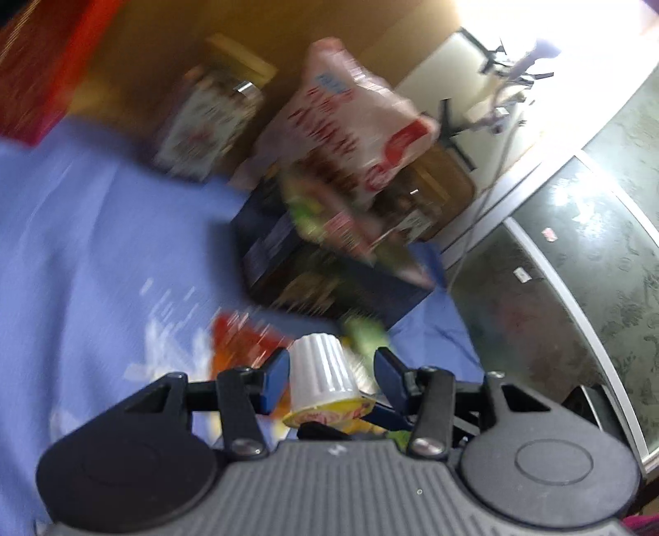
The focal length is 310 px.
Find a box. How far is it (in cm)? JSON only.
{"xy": [291, 272], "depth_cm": 23.5}
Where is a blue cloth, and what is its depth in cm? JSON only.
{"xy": [120, 265], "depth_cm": 17.1}
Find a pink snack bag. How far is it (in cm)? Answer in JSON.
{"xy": [351, 132], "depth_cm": 35.1}
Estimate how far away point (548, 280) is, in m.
0.560
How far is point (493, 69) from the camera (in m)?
0.394
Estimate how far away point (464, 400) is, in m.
0.091
